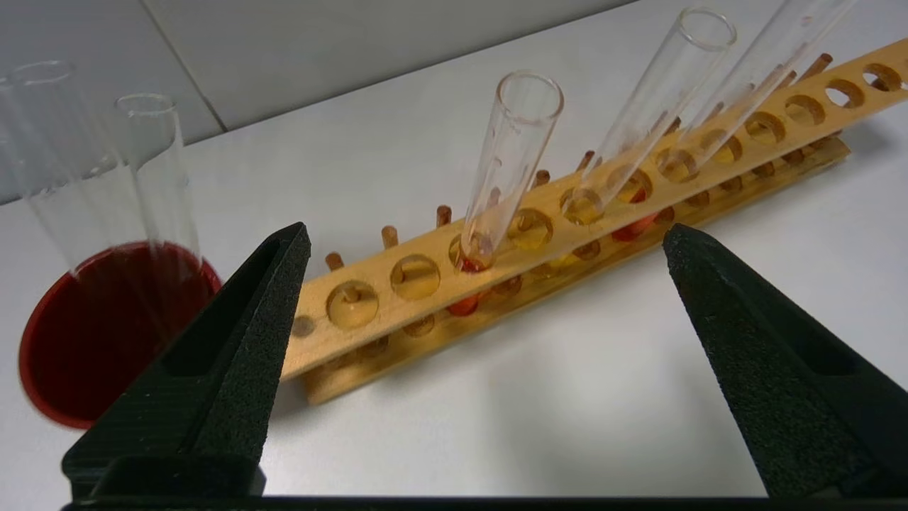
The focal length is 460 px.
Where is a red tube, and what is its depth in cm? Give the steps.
Pixel: (507, 167)
Edges: (480, 159), (532, 179)
Size in the image = sqrt((532 - 480)^2 + (179 - 159)^2) = 56 px
Real size ≈ 1.8 cm
Depth = focal length * real size / size in the image = 460 * 1.8 / 56 = 14.8 cm
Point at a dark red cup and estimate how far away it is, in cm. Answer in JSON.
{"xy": [93, 334], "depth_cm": 21.5}
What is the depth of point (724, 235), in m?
0.319
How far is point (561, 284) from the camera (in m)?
0.289
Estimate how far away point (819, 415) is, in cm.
7.0
